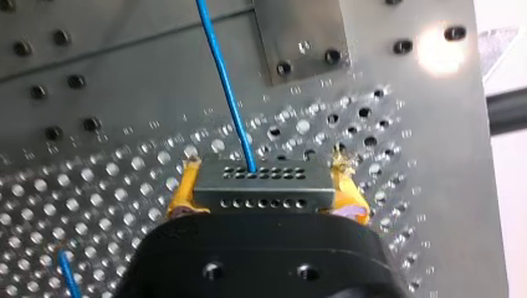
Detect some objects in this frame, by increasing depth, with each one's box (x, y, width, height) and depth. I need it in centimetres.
1. metal plate: [254, 0, 94, 83], 23.1 cm
2. metal plate: [0, 0, 252, 82], 24.9 cm
3. metal plate: [0, 0, 507, 298], 26.9 cm

